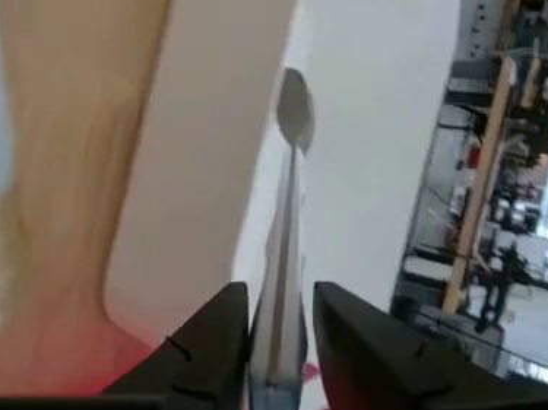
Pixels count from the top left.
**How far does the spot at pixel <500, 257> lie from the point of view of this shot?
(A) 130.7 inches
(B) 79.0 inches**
(B)

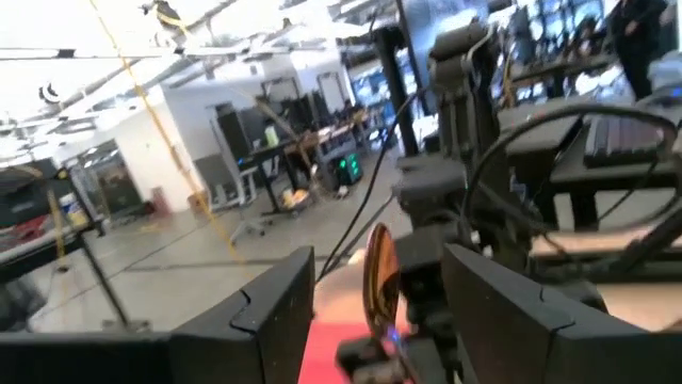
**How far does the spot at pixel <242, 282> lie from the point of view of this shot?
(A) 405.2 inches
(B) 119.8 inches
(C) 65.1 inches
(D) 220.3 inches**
(B)

